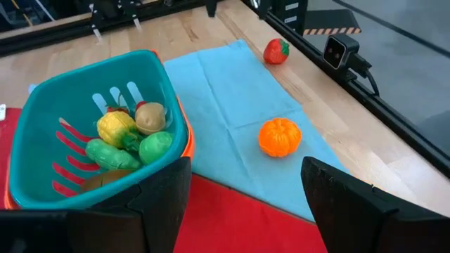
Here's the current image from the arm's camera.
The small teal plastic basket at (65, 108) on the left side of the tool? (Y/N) Y
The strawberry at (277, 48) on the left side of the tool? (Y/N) N
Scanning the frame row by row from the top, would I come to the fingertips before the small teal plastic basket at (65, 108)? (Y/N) N
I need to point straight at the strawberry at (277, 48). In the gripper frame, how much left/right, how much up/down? right: 7.8 centimetres, up: 5.2 centimetres
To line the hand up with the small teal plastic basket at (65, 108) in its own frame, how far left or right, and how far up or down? left: 23.8 centimetres, down: 2.5 centimetres
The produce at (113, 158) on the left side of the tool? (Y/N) Y
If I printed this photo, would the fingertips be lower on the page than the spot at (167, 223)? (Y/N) N
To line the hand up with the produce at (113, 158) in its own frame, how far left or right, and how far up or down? left: 15.5 centimetres, down: 7.7 centimetres
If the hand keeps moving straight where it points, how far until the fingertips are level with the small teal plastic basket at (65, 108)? approximately 21.0 centimetres
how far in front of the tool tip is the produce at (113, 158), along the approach approximately 16.0 centimetres
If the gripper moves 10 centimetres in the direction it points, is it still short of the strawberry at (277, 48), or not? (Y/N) Y
